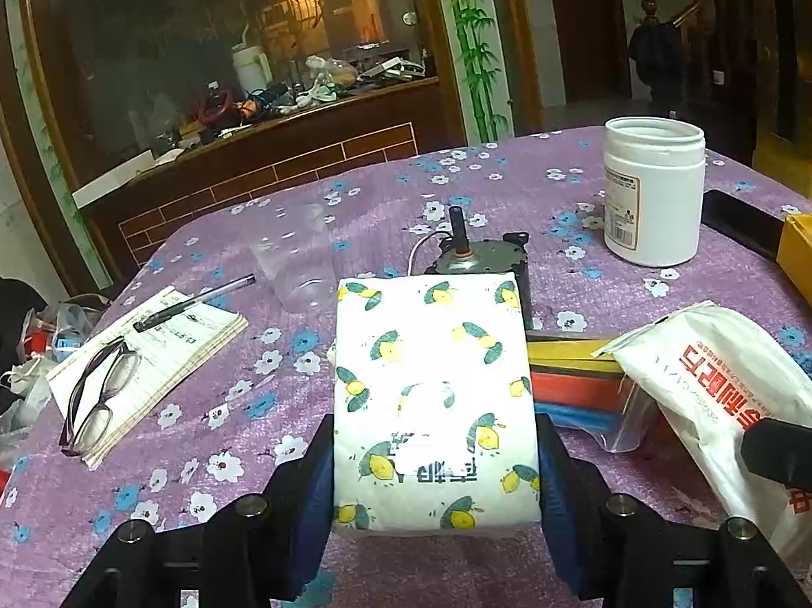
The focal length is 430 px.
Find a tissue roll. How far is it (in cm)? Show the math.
Location: (435, 426)
Opposite edges: (335, 404), (532, 404)
Span in the image = 532 − 335 = 197 px
True span ≈ 5.0 cm
Distance from the camera = focal length × true span ÷ span in the image = 430 × 5.0 ÷ 197 = 10.9 cm
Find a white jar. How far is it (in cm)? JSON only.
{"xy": [652, 156], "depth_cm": 25.6}
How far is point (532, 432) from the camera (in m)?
0.101
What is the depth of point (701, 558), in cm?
6.0
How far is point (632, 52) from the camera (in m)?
2.444
